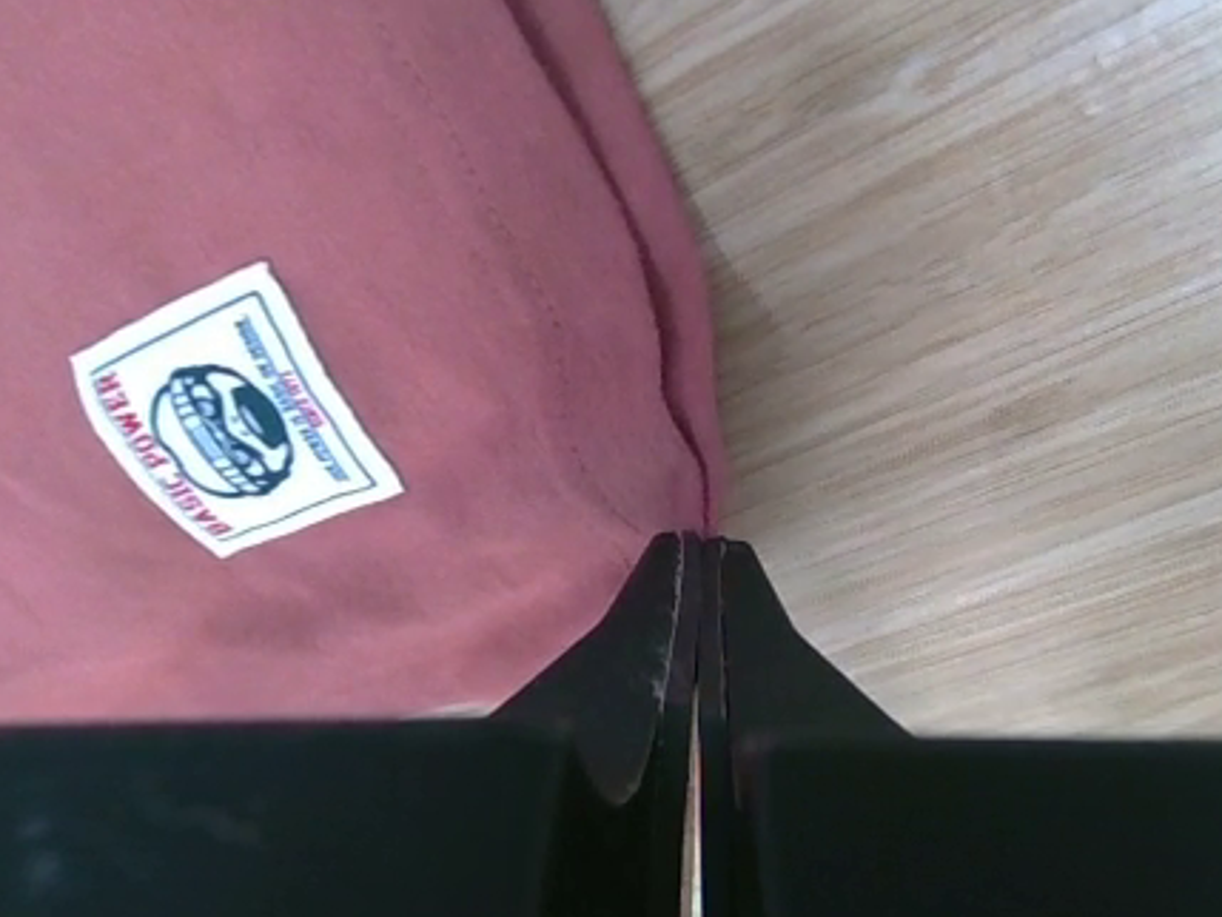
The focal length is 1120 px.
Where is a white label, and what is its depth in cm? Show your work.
Pixel: (215, 402)
Edge pixels: (158, 311), (294, 532)
Span in the image = √((294 − 158)² + (532 − 311)²) = 259 px
Physical span ≈ 3.9 cm
Distance = focal length × physical span / span in the image = 1120 × 3.9 / 259 = 16.9 cm
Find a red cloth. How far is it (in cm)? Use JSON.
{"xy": [163, 18], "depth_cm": 14.4}
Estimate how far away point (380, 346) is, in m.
0.159
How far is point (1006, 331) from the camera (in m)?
0.144
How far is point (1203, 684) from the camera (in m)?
0.163
